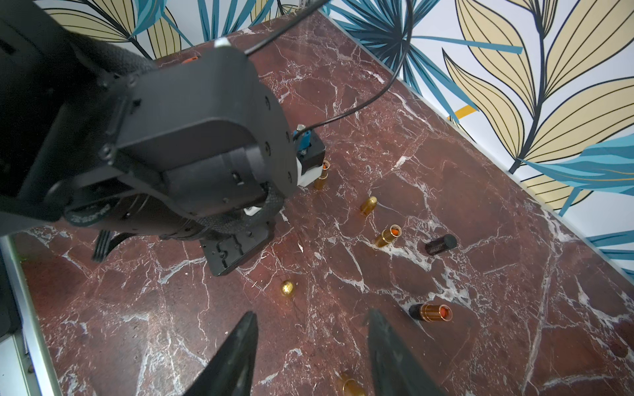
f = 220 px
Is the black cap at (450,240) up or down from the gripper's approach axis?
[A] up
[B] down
B
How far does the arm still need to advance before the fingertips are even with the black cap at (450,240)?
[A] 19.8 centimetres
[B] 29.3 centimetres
A
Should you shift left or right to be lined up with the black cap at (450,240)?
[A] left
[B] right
B
